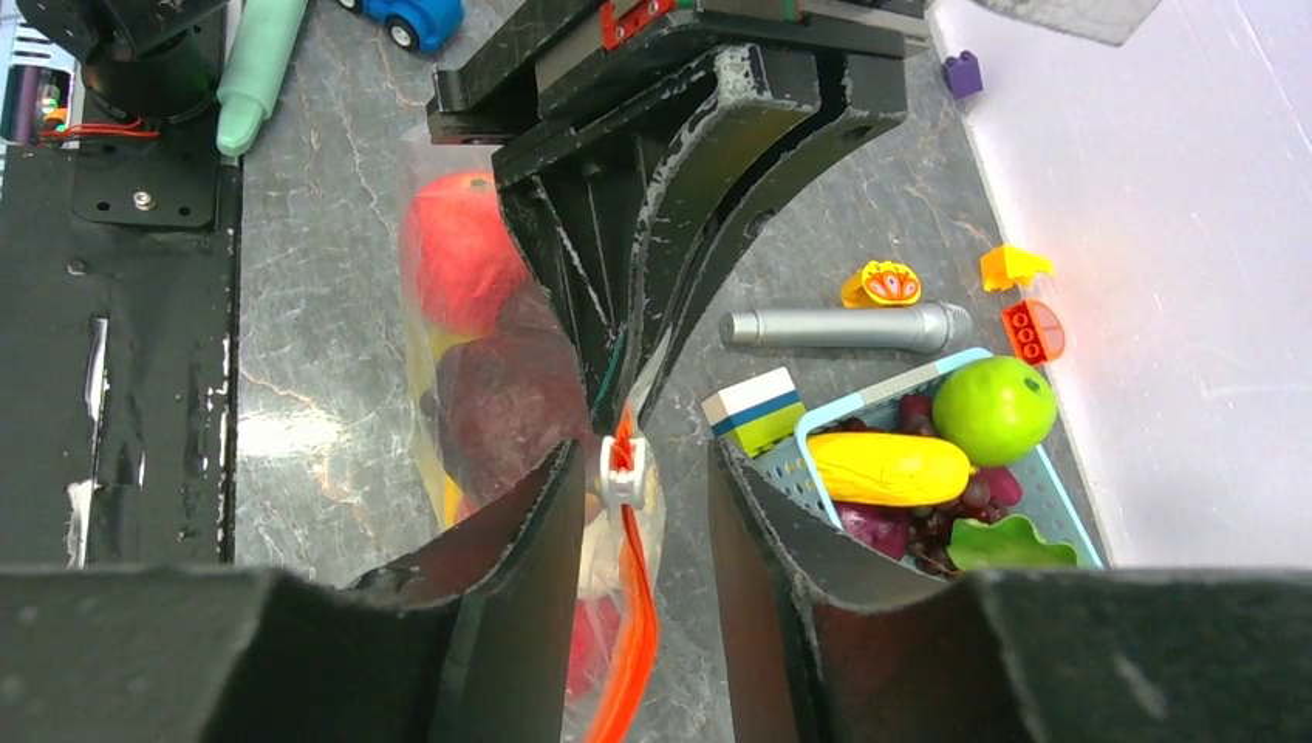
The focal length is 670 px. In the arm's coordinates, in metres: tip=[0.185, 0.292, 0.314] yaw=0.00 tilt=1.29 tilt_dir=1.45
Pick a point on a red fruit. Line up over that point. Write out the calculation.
Red fruit: at (461, 263)
Where the gripper would land: (465, 569)
Error right in the picture ≈ -0.035 m
Error up in the picture ≈ 0.118 m
Picture right, in the arm's axes = (cos(yaw), sin(yaw)) = (cos(0.00), sin(0.00)) = (1.000, 0.000)
Picture up, in the arm's axes = (-sin(yaw), cos(yaw)) = (0.000, 1.000)
Move = error right × picture right + error up × picture up = -0.035 × (1.000, 0.000) + 0.118 × (0.000, 1.000) = (-0.035, 0.118) m
Target = tip + move = (0.185, 0.292) + (-0.035, 0.118) = (0.150, 0.410) m
Length of the move = √((-0.035)² + 0.118²) = 0.123 m
Lined up already (within 0.02 m)? 0.123 ≥ 0.02, so no
